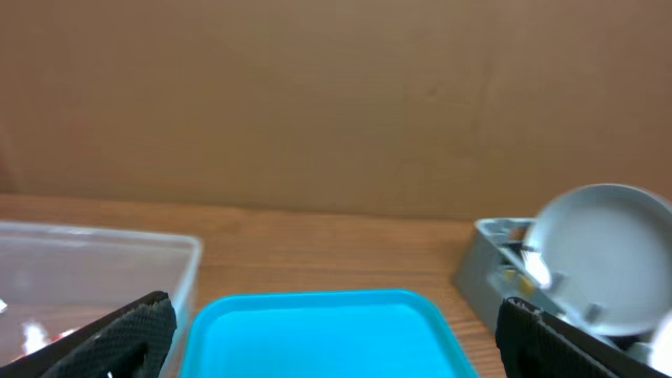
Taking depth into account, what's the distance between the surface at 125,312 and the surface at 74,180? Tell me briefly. Roughly 64.3cm.
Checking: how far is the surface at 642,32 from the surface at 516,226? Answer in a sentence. I'd say 39.8cm.
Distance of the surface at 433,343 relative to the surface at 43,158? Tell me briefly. Close to 66.1cm.
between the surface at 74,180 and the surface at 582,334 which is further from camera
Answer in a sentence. The surface at 74,180 is more distant.
